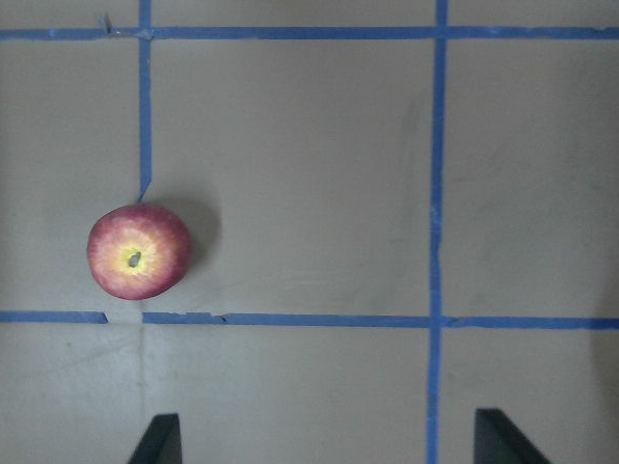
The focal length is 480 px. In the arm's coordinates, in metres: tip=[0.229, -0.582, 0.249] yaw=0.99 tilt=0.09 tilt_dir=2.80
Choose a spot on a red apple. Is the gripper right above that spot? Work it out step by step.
Red apple: pixel (139, 244)
Going straight down, the gripper lands at: (312, 315)
Error right in the picture ≈ -0.127 m
Error up in the picture ≈ 0.062 m
Picture right, in the arm's axes = (cos(yaw), sin(yaw)) = (cos(0.99), sin(0.99)) = (0.549, 0.836)
Picture up, in the arm's axes = (-sin(yaw), cos(yaw)) = (-0.836, 0.549)
Move = error right × picture right + error up × picture up = -0.127 × (0.549, 0.836) + 0.062 × (-0.836, 0.549) = (-0.122, -0.072) m
Target = tip + move = (0.229, -0.582) + (-0.122, -0.072) = (0.107, -0.654) m
Distance to move = √((-0.122)² + (-0.072)²) = 0.142 m
Lined up (within 0.02 m)? 0.142 ≥ 0.02, so no
